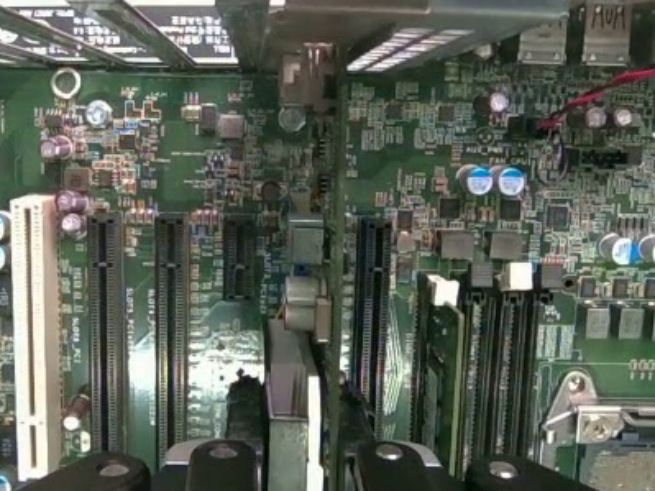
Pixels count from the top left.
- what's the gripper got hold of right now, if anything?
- a circuit card seen edge-on
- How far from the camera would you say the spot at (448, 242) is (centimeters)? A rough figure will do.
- 20 cm
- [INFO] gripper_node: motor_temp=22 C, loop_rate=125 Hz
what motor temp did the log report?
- 22 C
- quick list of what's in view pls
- motherboard, expansion slots, memory slots, capacitors, red wire, edge-on card, gripper fingers
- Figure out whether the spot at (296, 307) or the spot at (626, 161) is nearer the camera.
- the spot at (296, 307)
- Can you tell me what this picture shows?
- A wrist-camera view looking down into an open computer, with dark gripper fingers around an edge-on card above a green motherboard full of slots and components.
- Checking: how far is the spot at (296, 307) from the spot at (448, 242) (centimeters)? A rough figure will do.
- 7 cm
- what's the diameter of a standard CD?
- 120 mm
